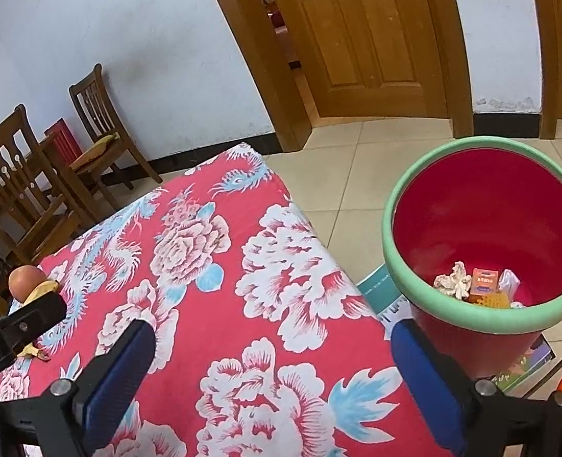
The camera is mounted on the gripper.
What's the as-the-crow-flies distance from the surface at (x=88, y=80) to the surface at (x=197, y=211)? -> 6.0 feet
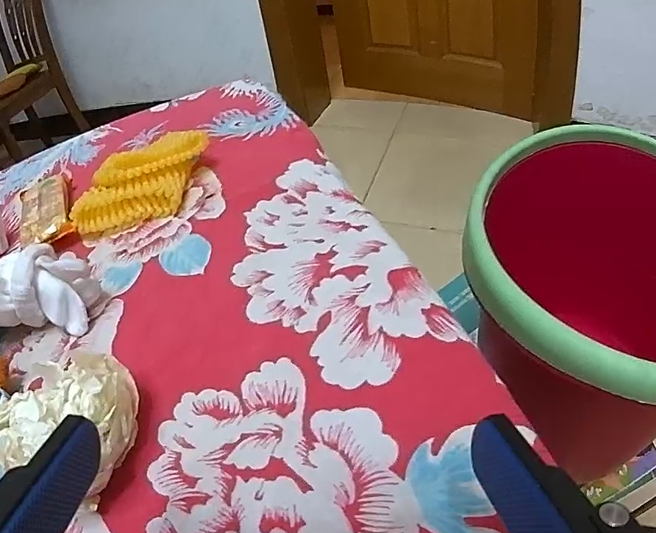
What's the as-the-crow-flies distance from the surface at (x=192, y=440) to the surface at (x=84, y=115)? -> 6.9 feet
